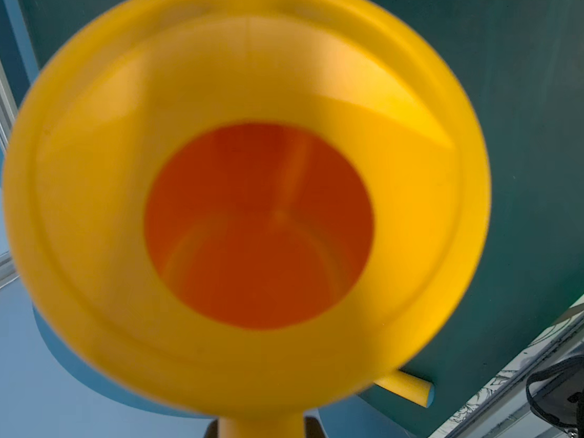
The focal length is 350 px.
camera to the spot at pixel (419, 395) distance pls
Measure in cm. 41.1 cm
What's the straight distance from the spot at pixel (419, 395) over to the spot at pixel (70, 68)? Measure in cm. 44.9 cm
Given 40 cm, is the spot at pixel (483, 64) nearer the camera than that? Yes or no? yes
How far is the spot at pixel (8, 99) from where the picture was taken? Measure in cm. 46.4 cm
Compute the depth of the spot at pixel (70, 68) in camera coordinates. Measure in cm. 6.3 cm
